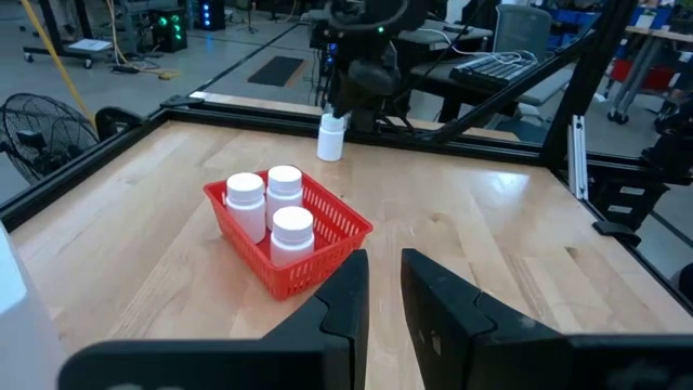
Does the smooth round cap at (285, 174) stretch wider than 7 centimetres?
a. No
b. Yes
a
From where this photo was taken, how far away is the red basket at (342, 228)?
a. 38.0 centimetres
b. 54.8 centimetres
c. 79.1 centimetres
a
